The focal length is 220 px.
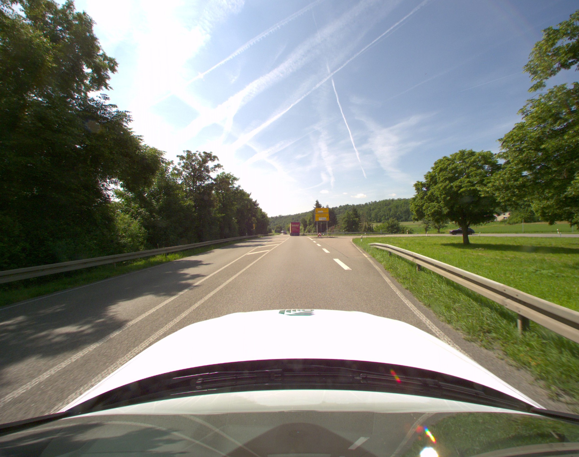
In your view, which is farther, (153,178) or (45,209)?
(153,178)

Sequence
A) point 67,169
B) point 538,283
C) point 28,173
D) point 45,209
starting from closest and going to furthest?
point 538,283
point 28,173
point 67,169
point 45,209

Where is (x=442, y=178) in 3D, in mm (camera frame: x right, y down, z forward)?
(15830, -5123, 22956)

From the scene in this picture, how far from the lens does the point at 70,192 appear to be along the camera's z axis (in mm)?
8553

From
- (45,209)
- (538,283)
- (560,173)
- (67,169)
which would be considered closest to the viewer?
(538,283)

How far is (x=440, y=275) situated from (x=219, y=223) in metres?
30.8

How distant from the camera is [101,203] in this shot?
1016 centimetres

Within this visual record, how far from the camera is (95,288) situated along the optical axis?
642cm

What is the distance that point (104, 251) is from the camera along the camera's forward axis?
11322 millimetres

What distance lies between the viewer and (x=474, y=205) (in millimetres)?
20998

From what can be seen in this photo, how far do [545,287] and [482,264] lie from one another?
15.3ft

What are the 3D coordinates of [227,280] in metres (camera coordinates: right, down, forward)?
(-1.98, 1.58, 6.50)

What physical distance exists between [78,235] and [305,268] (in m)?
10.7

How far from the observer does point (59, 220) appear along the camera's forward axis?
962 cm

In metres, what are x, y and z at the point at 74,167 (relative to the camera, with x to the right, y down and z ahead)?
(-9.00, -2.43, 8.92)

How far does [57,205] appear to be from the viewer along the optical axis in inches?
345

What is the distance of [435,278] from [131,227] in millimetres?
17352

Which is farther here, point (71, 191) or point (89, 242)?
point (89, 242)

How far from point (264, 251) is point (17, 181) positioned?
1132 cm

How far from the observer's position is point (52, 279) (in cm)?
812

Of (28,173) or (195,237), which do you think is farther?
(195,237)

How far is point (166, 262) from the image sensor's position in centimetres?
1208

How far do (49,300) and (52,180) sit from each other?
5.63 meters
